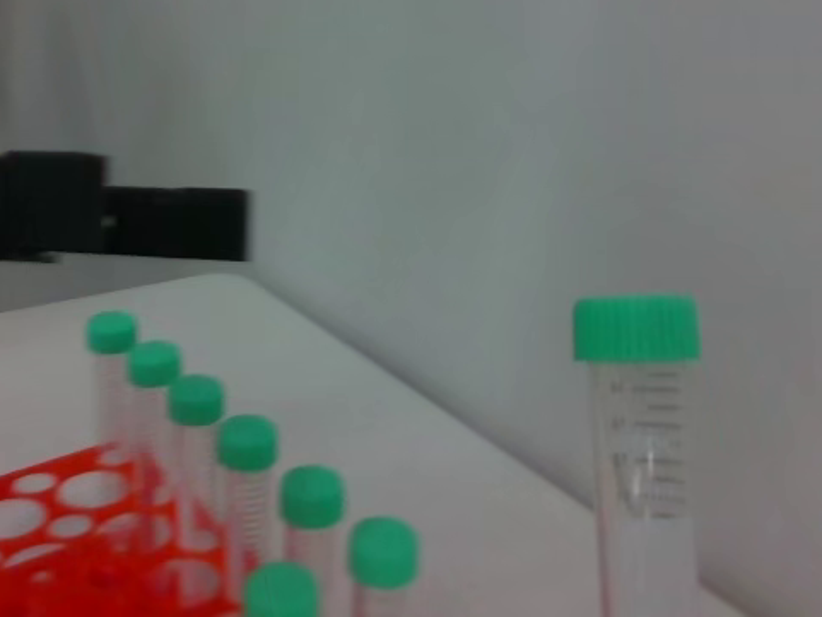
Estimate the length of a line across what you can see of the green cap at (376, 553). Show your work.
Real span ~ 2.1 cm
Edge pixels: (349, 553), (419, 553)
Span in pixels = 419 - 349 = 70 px
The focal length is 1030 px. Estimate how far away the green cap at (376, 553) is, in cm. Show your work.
Distance from the camera = focal length * real span / span in pixels = 1030 * 2.1 / 70 = 30.9 cm
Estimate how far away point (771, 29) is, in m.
0.43
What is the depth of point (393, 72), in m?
0.61
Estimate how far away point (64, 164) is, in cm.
34.7
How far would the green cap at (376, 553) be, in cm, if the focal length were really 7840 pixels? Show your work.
Distance from the camera = focal length * real span / span in pixels = 7840 * 2.1 / 70 = 235.2 cm
